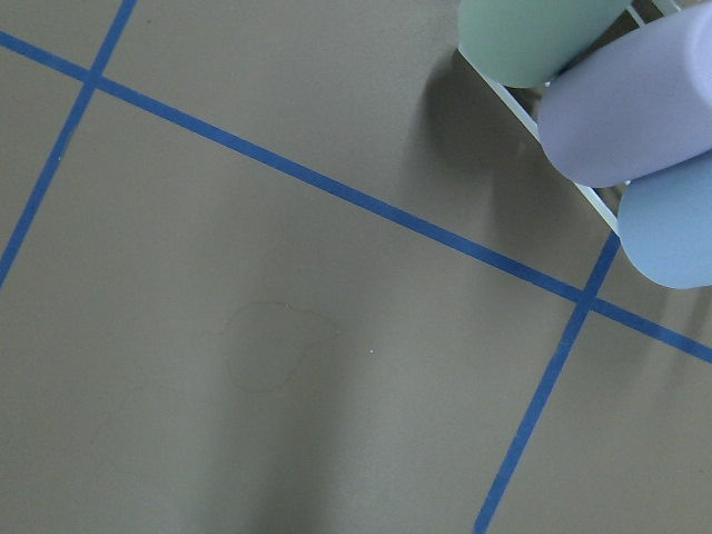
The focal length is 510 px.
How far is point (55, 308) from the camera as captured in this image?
37.3 centimetres

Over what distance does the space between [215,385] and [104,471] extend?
0.337ft

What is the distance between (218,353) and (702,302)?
13.76 inches

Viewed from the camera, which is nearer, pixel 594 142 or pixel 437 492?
pixel 594 142

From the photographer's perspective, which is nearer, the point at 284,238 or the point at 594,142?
the point at 594,142

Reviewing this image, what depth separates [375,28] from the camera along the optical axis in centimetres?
37.1

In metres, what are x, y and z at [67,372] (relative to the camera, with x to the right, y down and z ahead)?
(-0.210, 0.078, 0.373)

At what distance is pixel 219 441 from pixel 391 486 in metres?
0.13

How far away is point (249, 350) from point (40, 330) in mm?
154

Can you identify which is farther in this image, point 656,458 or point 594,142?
point 656,458

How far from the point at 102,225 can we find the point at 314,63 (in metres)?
0.19

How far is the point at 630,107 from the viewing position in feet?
0.78

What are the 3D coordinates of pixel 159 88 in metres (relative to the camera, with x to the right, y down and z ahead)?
(-0.143, -0.129, 0.374)

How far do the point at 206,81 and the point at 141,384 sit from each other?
0.738 feet

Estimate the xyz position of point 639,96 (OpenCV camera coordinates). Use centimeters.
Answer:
(12.9, -7.7, 23.3)

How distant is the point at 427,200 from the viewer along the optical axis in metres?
0.37

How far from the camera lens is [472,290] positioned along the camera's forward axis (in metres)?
0.37

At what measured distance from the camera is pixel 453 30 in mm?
371

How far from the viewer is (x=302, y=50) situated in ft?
1.22

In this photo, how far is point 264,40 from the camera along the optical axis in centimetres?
37.3

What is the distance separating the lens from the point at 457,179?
0.37 m
